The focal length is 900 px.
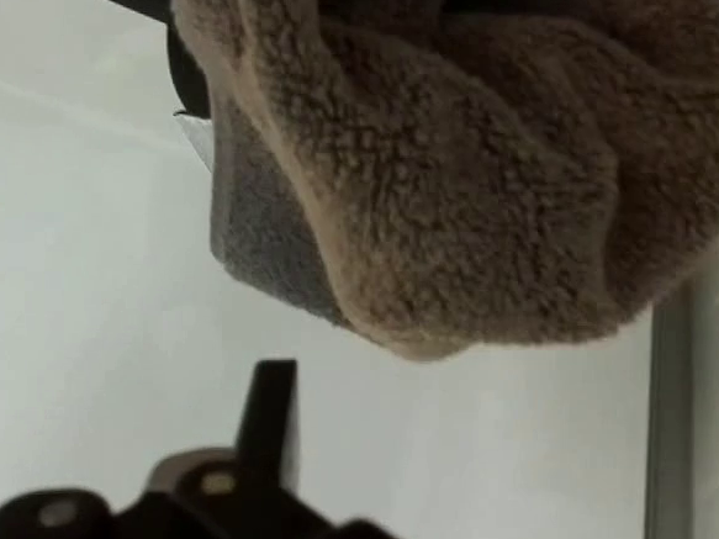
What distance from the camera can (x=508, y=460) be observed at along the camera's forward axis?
1.170m

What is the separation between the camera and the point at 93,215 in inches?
55.25

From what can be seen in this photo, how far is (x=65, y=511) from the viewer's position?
107mm

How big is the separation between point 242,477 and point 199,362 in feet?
3.868

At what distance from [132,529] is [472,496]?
3.521 ft

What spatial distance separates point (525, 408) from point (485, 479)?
0.113m

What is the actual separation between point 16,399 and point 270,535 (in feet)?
3.869

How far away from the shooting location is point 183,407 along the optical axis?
48.17 inches

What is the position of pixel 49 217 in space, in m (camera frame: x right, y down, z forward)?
(-0.468, -0.078, 1.385)

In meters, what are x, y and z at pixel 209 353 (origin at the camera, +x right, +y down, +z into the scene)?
(-0.212, 0.119, 1.284)

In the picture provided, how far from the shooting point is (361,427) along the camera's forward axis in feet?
3.985

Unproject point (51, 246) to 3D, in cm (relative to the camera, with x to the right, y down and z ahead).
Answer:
(-45.6, -3.4, 135.3)

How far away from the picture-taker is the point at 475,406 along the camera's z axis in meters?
1.248

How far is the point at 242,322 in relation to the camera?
1328mm

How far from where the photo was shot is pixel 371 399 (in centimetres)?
124.4

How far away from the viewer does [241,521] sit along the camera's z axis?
10.8 centimetres
